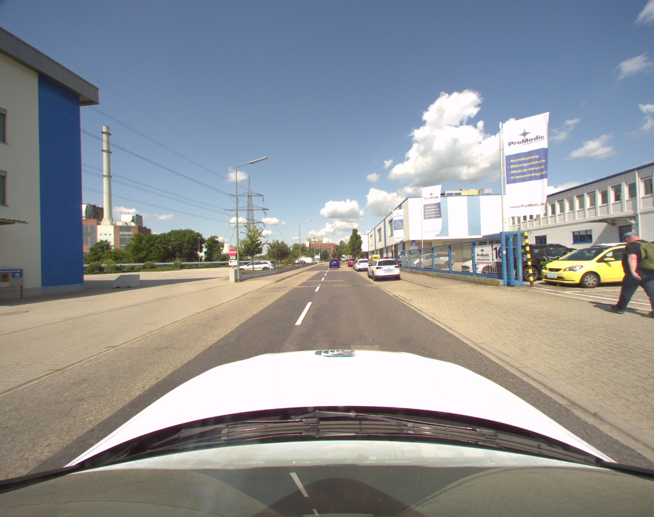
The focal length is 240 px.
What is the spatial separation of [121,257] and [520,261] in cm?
9937

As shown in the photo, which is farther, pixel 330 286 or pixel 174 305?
pixel 330 286

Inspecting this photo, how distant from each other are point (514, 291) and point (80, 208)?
23160mm

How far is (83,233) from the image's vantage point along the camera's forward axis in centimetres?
1538

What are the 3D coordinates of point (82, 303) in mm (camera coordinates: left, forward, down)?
(10217, 10017, 1878)

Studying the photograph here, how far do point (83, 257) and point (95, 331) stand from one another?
1335 centimetres

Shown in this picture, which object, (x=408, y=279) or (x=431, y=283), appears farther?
(x=408, y=279)

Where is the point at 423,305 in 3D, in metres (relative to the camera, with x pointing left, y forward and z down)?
(-3.00, 8.02, 1.55)

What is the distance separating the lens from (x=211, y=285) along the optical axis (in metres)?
16.0

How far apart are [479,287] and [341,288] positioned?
6032 millimetres

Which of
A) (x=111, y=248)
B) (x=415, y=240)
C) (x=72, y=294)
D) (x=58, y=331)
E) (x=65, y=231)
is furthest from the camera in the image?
(x=111, y=248)

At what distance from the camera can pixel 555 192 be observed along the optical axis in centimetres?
2758

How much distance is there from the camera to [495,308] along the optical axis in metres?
6.41

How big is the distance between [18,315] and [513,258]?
17391 millimetres

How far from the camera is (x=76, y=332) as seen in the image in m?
5.94

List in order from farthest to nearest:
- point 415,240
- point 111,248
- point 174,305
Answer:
point 111,248 → point 415,240 → point 174,305

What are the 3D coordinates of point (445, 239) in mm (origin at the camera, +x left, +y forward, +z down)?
(-19278, 41354, -2996)

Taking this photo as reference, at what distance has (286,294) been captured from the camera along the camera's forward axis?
11055 millimetres

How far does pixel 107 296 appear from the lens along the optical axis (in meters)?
12.2

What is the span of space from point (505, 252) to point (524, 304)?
4.85 m

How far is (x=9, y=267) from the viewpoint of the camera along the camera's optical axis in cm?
1197

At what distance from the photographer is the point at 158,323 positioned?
6.57 meters

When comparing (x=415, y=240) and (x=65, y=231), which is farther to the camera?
(x=415, y=240)
